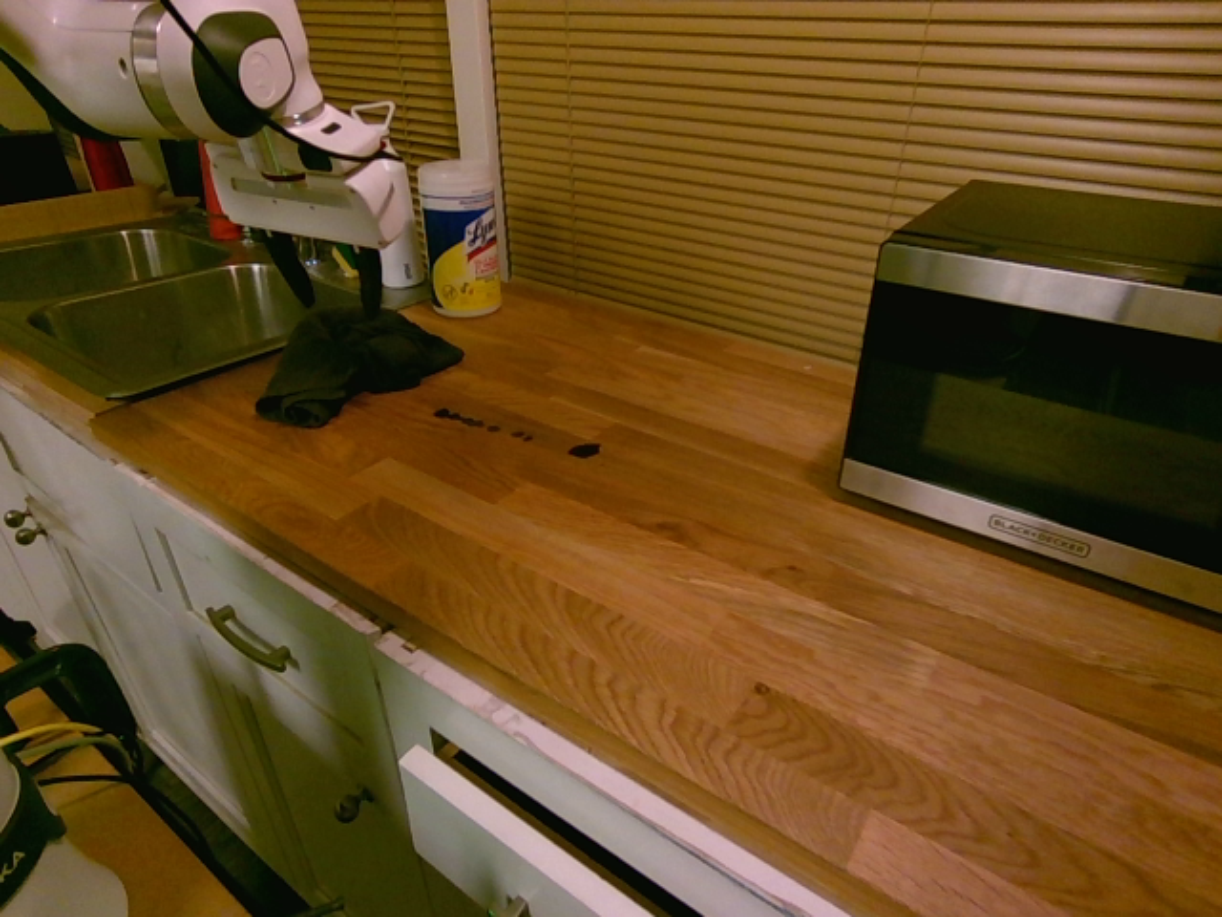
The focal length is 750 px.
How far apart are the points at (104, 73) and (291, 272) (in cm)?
27.2
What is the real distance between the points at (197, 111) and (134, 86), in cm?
4.5
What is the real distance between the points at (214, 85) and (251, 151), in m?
0.131
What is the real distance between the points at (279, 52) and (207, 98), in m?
0.078
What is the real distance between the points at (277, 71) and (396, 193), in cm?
14.8
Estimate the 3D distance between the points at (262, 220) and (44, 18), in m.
0.243
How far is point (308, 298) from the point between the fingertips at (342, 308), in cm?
4.2
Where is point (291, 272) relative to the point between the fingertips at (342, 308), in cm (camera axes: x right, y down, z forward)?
-4.6, -3.4, -2.5
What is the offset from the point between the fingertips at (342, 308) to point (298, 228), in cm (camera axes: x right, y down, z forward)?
-1.5, -6.3, -8.1
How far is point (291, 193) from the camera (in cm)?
72.6
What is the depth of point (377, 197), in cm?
69.6
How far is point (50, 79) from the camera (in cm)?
54.9
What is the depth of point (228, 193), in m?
0.753
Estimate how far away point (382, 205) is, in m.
0.703
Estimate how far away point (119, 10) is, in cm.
54.7
